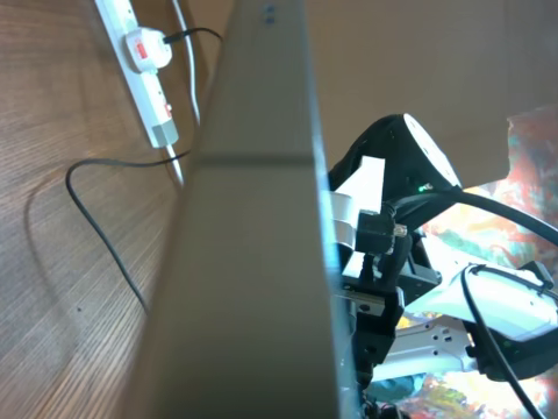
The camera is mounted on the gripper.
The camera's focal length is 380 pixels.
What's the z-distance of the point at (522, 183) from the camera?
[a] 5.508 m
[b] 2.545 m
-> [b]
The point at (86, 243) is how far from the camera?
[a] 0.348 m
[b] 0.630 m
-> [a]
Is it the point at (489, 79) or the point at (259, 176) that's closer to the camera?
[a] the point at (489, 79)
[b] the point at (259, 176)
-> [b]
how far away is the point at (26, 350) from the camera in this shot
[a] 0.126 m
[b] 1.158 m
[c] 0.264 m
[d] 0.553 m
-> [c]
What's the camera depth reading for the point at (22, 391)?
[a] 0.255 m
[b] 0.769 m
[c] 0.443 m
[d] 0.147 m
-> [a]
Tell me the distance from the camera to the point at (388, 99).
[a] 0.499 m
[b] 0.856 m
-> [b]
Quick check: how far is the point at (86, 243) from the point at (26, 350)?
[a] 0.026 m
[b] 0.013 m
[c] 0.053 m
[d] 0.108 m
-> [d]
